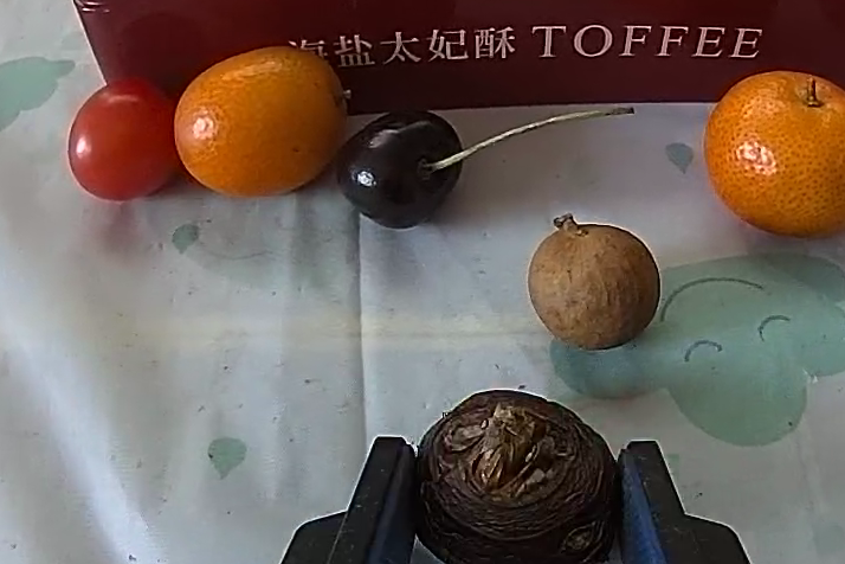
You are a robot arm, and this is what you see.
- Making a two-panel strip of the mandarin at <794, 155> and the dark cherry at <387, 177> arranged as they are in the photo, which panel goes on the left, the dark cherry at <387, 177> or the mandarin at <794, 155>?
- the dark cherry
- In an unmirrored copy of the camera image, which side of the mandarin at <794, 155> would the dark cherry at <387, 177> appear on: right or left?
- left
